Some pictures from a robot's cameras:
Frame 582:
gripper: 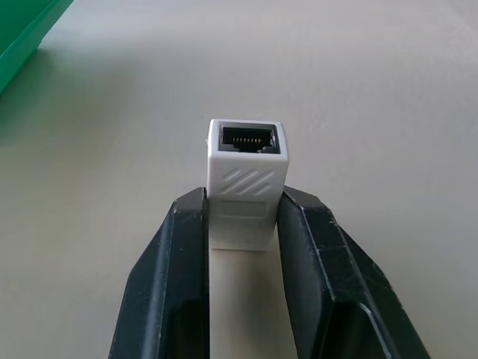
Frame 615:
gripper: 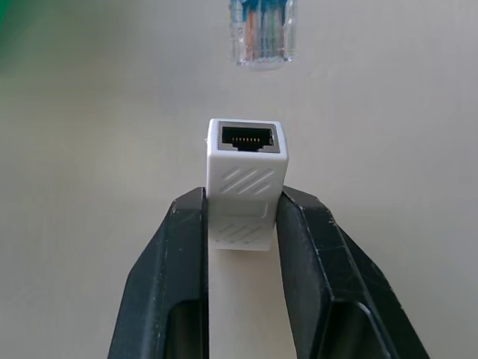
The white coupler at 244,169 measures 1.9 cm across.
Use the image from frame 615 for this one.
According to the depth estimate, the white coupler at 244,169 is 8.7 cm from the camera.
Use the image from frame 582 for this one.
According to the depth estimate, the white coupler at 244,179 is 8.9 cm from the camera.
